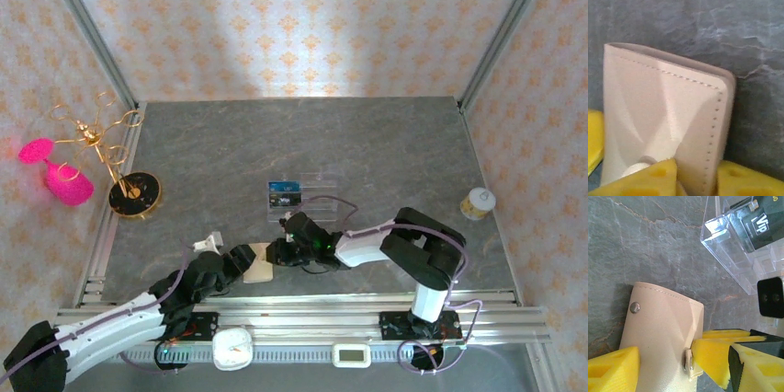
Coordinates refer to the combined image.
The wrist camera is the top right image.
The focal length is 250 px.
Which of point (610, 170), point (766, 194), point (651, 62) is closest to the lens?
point (766, 194)

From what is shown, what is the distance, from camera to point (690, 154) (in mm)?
86

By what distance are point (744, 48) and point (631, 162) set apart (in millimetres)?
69

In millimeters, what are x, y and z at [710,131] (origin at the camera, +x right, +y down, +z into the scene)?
(8, 11, 80)

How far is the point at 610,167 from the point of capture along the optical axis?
0.419ft

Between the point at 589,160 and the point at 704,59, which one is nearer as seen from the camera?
the point at 704,59

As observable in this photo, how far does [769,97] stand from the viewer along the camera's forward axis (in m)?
0.079

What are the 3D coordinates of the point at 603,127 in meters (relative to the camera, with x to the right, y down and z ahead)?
(-0.044, 0.015, 0.137)

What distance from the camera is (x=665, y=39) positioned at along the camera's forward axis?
0.377 ft

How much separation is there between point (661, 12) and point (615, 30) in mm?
48

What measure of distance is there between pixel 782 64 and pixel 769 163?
33mm

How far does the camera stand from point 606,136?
12.7 centimetres

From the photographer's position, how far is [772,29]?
0.244ft

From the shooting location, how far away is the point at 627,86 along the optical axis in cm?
10.6

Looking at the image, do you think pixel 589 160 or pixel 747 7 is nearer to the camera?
pixel 747 7

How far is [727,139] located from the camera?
9.5 cm

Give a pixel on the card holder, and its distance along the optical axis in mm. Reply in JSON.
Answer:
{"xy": [658, 112], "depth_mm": 95}
